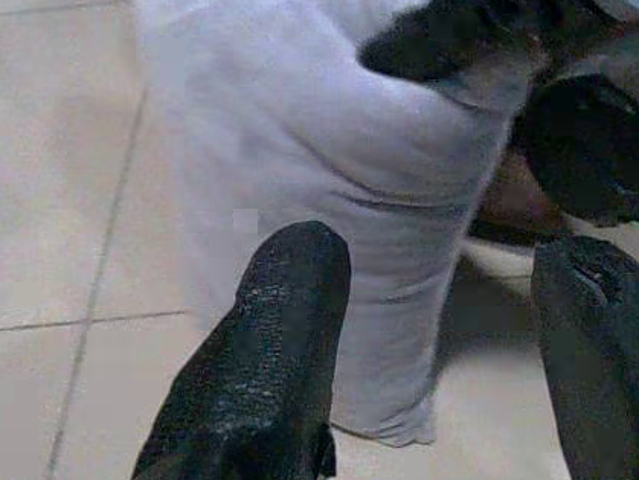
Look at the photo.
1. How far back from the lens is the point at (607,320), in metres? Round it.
Its depth is about 0.07 m.
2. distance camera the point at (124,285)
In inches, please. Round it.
26 in from the camera.
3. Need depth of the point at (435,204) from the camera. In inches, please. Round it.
I'd say 13 in.
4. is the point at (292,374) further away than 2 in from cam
yes
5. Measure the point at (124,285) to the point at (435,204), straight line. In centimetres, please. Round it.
About 42 cm apart.
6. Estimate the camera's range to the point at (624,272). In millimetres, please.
The point at (624,272) sits about 76 mm away.
